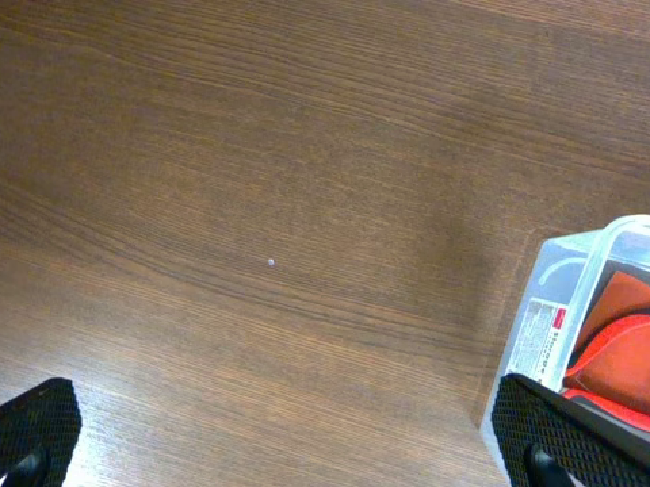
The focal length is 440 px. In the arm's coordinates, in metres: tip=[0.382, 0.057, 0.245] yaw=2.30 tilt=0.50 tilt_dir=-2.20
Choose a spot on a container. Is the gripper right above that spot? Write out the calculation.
Container: pixel (647, 257)
Going straight down, the gripper lands at: (325, 296)
Gap right in the picture ~ 0.231 m
Gap up in the picture ~ 0.032 m
Picture right, in the arm's axes = (cos(yaw), sin(yaw)) = (cos(2.30), sin(2.30)) = (-0.666, 0.746)
Picture up, in the arm's axes = (-sin(yaw), cos(yaw)) = (-0.746, -0.666)
Move = gap right * picture right + gap up * picture up = 0.231 * (-0.666, 0.746) + 0.032 * (-0.746, -0.666) = (-0.178, 0.151) m
Goal = tip + move = (0.382, 0.057) + (-0.178, 0.151) = (0.204, 0.208) m
Length of the move = sqrt((-0.178)**2 + 0.151**2) = 0.233 m
Lined up (within 0.02 m)? 0.233 >= 0.02, so no
